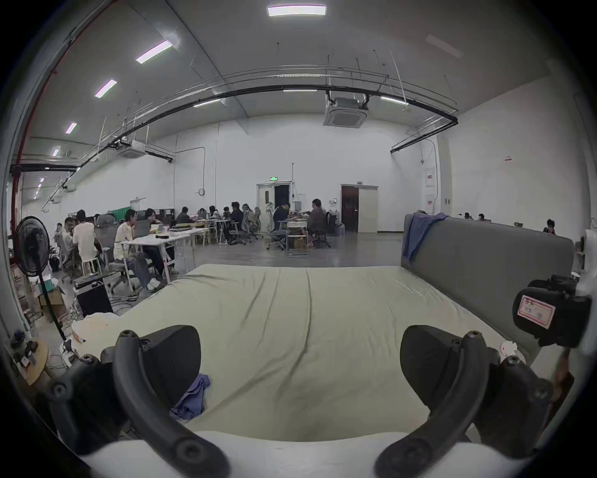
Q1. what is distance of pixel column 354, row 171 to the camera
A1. About 7081 mm from the camera.

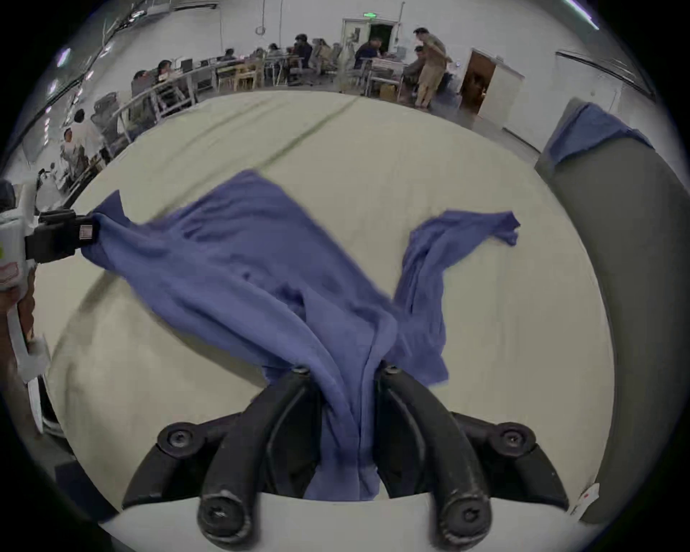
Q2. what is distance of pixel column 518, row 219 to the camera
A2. About 324 mm from the camera.

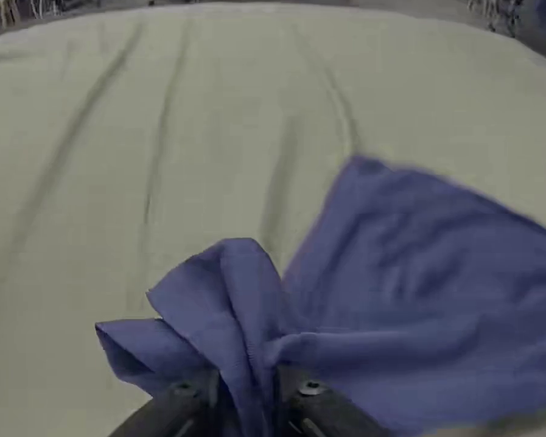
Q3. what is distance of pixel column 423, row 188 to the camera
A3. About 300 mm from the camera.

